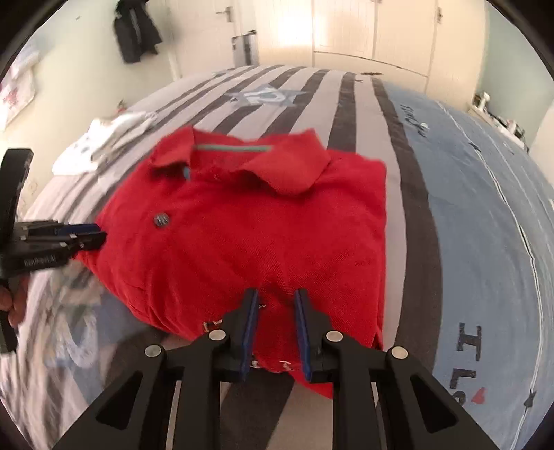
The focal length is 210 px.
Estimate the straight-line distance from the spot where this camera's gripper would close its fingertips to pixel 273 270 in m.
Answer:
0.017

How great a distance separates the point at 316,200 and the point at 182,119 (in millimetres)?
401

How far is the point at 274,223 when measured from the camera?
14.8 cm

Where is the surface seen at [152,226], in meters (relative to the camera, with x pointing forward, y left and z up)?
(0.146, 0.096, 0.008)

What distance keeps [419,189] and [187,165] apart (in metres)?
0.268

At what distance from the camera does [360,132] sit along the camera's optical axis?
11.80 inches

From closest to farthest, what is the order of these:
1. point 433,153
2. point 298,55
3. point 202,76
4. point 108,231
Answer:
point 108,231 < point 433,153 < point 202,76 < point 298,55

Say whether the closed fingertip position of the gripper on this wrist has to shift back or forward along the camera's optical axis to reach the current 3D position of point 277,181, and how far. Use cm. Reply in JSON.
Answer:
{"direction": "forward", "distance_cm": 3.2}

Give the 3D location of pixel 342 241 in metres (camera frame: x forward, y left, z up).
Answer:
(0.134, -0.043, -0.003)

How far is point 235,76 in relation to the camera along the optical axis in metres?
0.603

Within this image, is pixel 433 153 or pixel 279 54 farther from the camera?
pixel 279 54

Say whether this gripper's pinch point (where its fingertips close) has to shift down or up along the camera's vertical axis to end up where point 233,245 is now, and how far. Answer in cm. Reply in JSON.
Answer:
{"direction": "up", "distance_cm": 3.1}

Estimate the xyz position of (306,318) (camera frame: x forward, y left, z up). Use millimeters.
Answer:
(88, -13, -35)

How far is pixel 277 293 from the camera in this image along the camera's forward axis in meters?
0.121

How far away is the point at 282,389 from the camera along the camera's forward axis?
0.117m

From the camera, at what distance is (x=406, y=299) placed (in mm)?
143

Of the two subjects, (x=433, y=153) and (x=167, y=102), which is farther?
(x=167, y=102)

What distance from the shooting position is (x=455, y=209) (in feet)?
0.652

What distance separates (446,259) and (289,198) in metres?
0.164

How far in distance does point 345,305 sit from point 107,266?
7.21 inches

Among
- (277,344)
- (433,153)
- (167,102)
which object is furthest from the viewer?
(167,102)

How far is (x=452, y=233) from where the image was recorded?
17.8 centimetres

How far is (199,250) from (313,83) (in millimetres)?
590

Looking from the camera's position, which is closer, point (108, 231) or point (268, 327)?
point (268, 327)

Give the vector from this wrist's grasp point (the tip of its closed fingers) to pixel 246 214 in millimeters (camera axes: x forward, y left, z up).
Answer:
(25, 23, 53)

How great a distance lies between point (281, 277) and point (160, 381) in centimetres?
8.8

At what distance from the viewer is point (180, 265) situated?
5.05 inches
